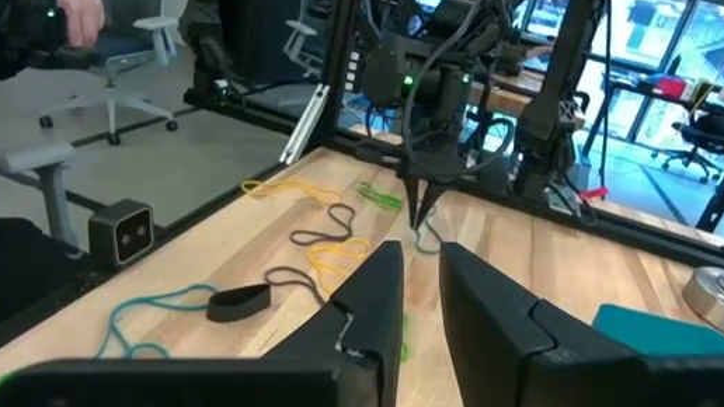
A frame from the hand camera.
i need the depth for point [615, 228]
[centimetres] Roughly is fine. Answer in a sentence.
Relative to the camera, point [615, 228] sits at a depth of 70 centimetres.

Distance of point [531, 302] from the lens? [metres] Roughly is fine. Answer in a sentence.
From where the picture was taken, point [531, 302] is about 0.07 metres away.

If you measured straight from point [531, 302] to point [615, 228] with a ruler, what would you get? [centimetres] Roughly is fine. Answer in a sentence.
Going straight from point [531, 302] to point [615, 228] covers 73 centimetres.

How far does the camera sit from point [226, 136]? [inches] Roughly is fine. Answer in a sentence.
The camera sees point [226, 136] at a depth of 118 inches.

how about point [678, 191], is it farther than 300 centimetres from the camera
yep

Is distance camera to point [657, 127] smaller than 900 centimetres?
yep

